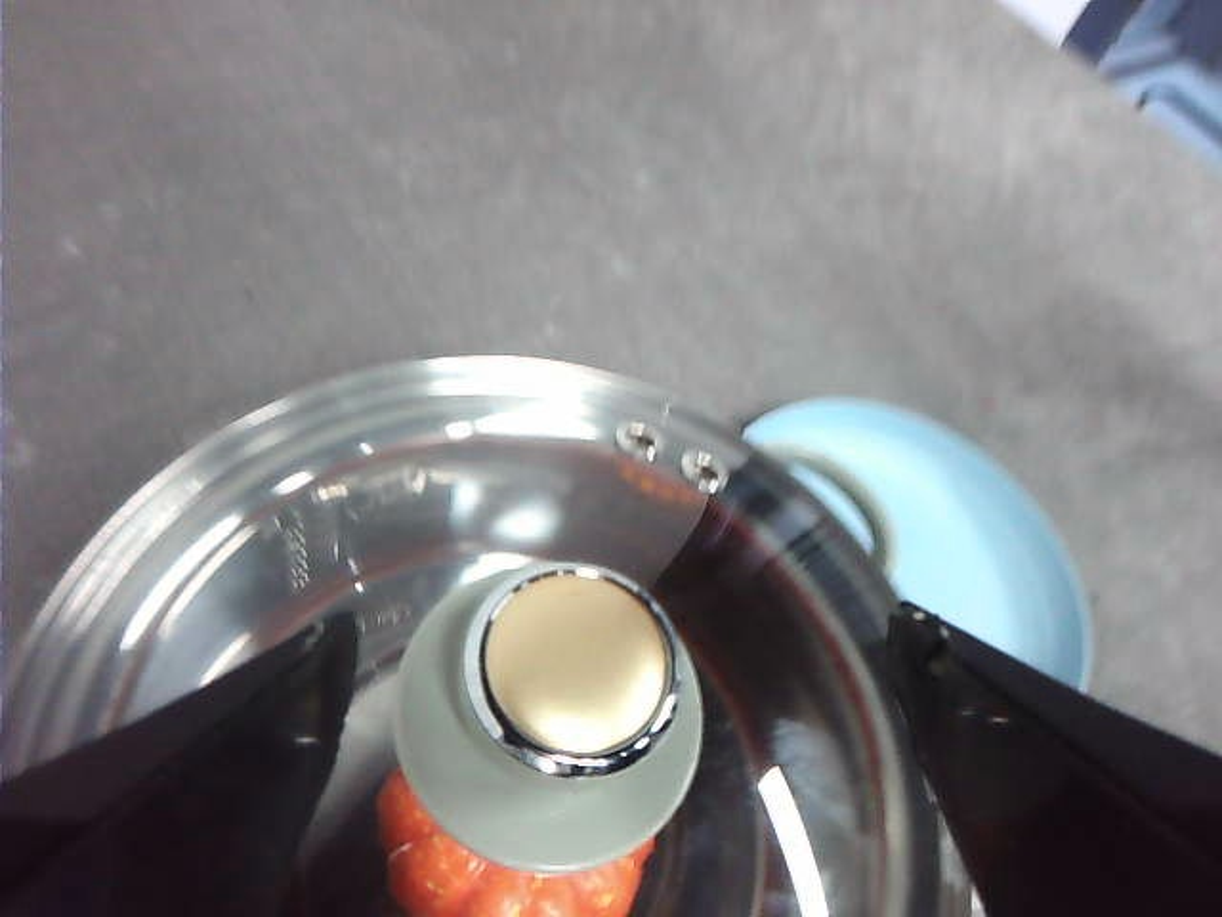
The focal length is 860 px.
- teleop here, will the knob fit between the pads at 4.5cm open?
= No.
- What's the depth to the knob? Give it in cm.
= 18.0
